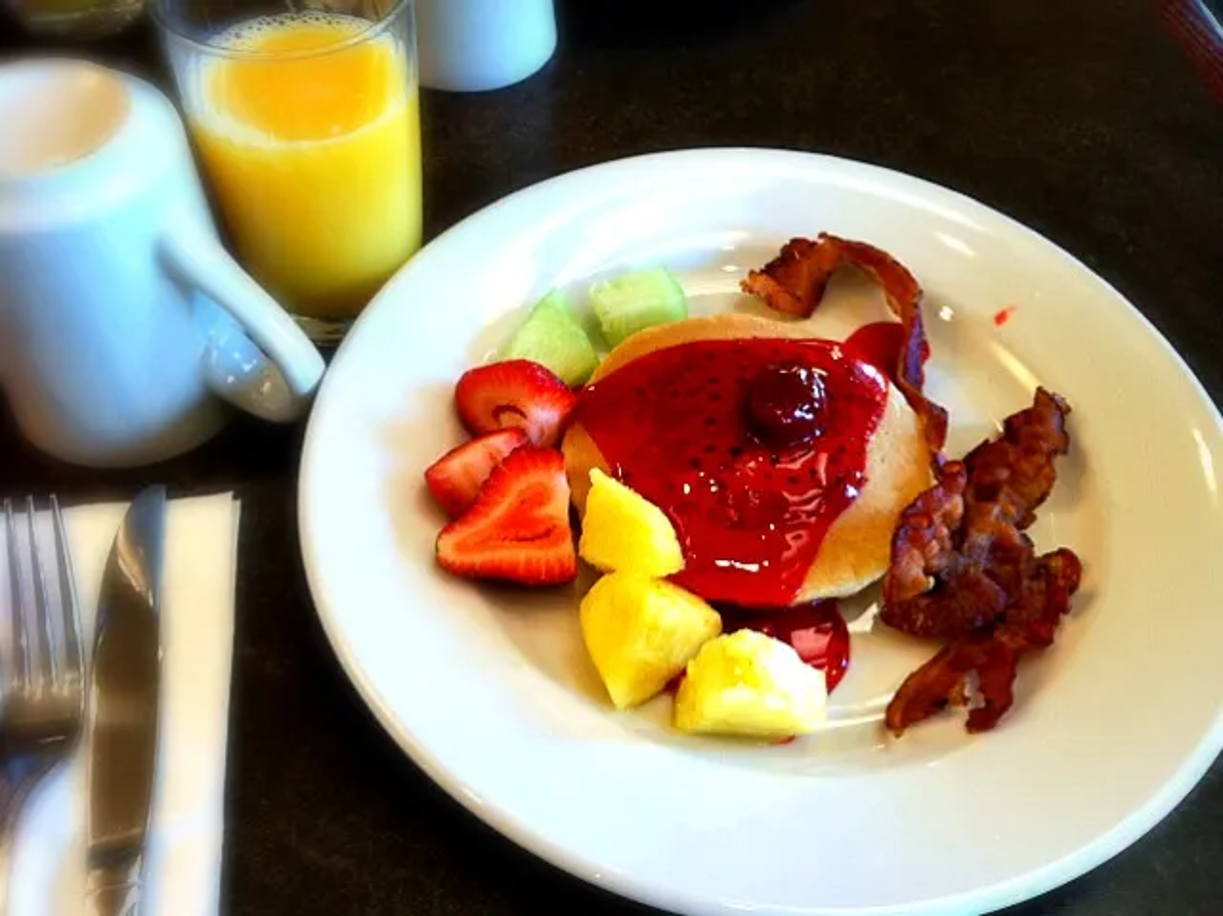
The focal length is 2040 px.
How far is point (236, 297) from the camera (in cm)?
55.5
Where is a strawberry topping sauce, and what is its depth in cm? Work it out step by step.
Position in the image: (738, 461)
Endpoints: (608, 461), (868, 442)
Size in pixels = √((868 − 608)² + (461 − 442)²) = 261 px
True size ≈ 7.3 cm
Distance from the camera = focal length × true size / size in pixels = 2040 × 7.3 / 261 = 57.1 cm
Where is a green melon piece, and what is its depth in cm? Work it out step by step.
Position in the image: (555, 341)
Endpoints: (526, 318), (591, 371)
Size in pixels = √((591 − 526)² + (371 − 318)²) = 84 px
True size ≈ 2.5 cm
Distance from the camera = focal length × true size / size in pixels = 2040 × 2.5 / 84 = 60.7 cm
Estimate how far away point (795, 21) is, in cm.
78.3
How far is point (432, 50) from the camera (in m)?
0.713
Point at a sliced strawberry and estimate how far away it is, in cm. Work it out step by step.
Position in the image: (516, 524)
Endpoints: (472, 578), (564, 459)
Size in pixels = √((564 − 472)² + (578 − 459)²) = 150 px
True size ≈ 4.0 cm
Distance from the camera = focal length × true size / size in pixels = 2040 × 4.0 / 150 = 54.4 cm
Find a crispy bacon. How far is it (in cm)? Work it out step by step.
Position in the image: (979, 572)
Endpoints: (933, 714), (1040, 389)
Size in pixels = √((1040 − 933)² + (714 − 389)²) = 342 px
True size ≈ 9.2 cm
Distance from the camera = focal length × true size / size in pixels = 2040 × 9.2 / 342 = 54.9 cm
